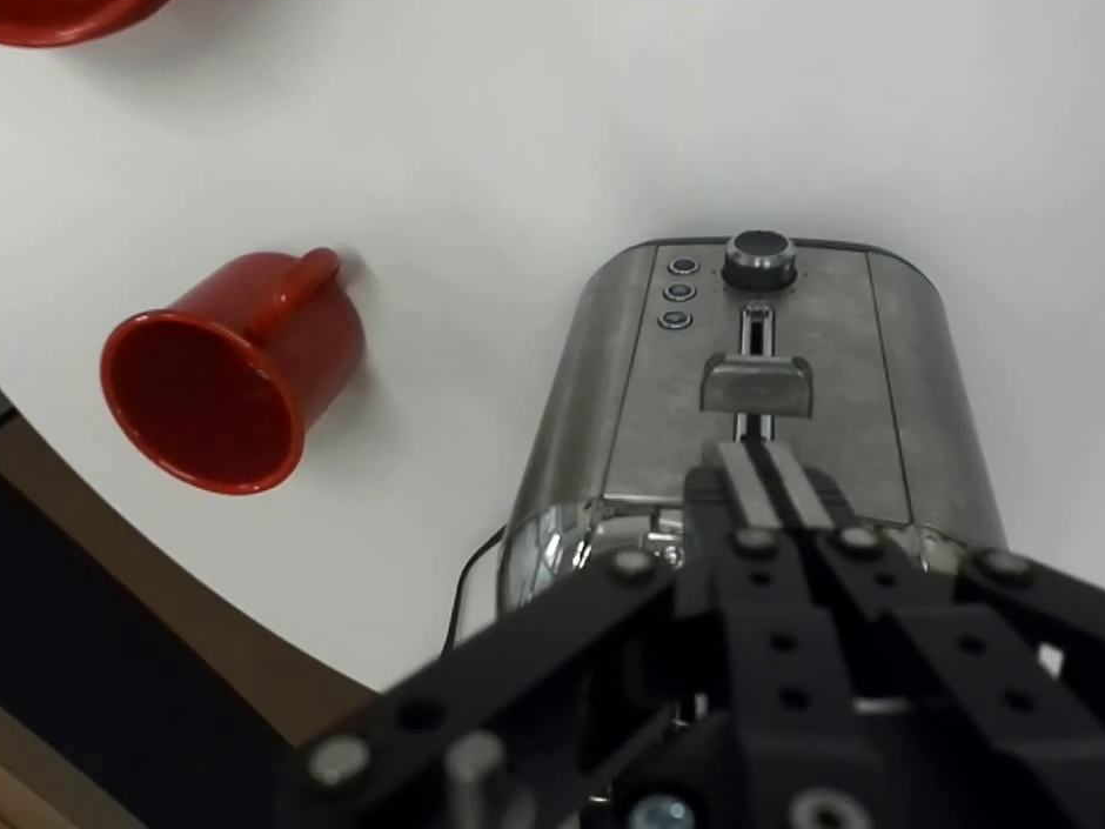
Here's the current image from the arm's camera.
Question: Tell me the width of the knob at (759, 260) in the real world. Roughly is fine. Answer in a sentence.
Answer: The breadth of the knob at (759, 260) is about 1 inch.

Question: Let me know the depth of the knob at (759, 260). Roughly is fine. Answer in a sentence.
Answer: The picture puts the knob at (759, 260) at a depth of 12 inches.

